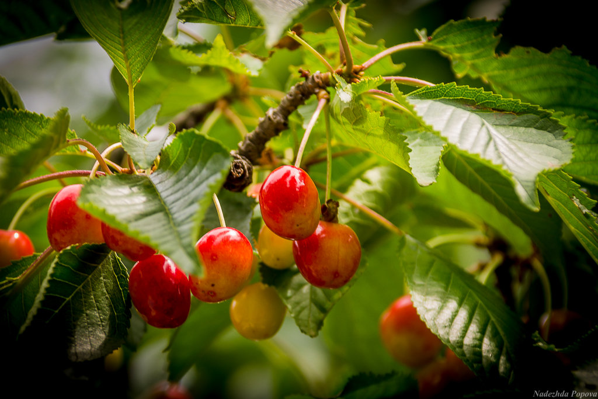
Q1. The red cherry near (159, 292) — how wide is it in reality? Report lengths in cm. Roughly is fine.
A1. 2 centimetres

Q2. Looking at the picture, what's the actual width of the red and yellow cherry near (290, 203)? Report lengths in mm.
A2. 18 millimetres

